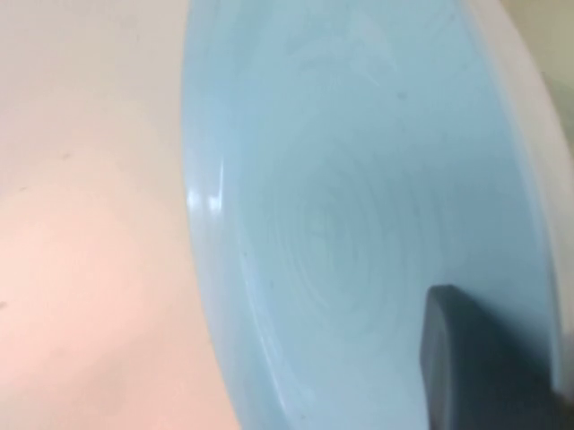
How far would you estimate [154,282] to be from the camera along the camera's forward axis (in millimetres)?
484

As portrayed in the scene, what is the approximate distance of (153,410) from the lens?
0.43 metres

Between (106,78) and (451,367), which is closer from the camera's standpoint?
(451,367)

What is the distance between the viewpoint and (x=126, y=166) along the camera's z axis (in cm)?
48.8

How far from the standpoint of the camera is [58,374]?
46.0cm

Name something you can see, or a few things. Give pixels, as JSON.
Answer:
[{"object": "plate", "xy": [359, 206]}]

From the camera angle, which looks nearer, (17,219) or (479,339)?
(479,339)

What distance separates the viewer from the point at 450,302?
103 mm

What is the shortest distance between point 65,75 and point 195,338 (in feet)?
0.80

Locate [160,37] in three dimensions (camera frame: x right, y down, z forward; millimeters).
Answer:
(-99, -154, 454)

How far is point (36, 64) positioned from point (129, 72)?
0.07 meters

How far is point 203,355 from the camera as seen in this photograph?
1.467 ft

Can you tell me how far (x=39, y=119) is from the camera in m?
0.46

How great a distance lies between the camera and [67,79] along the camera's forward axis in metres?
0.45

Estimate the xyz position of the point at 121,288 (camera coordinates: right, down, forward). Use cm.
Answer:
(-14.1, 6.1, 48.5)

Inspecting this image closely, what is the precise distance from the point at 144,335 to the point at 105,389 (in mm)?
52

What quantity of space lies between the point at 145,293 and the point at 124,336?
4.0cm
